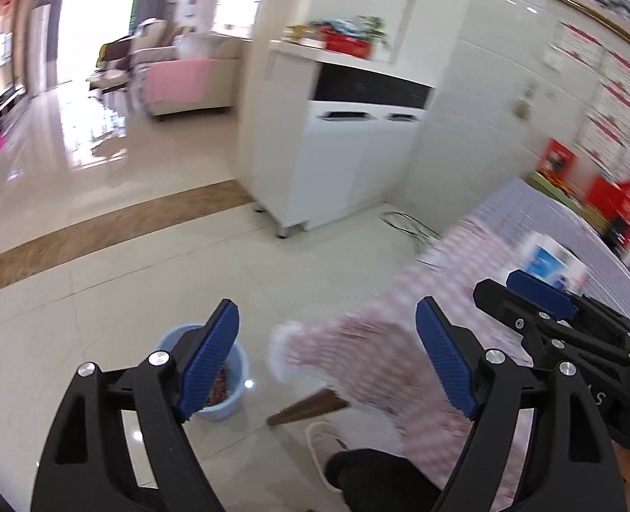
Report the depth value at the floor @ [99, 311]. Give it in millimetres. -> 838
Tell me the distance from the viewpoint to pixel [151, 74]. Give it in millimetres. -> 1658
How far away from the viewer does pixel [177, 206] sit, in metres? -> 1.358
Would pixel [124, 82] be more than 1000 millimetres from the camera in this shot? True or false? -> true
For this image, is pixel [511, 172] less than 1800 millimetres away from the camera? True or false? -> true
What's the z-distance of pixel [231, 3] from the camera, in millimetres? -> 1986
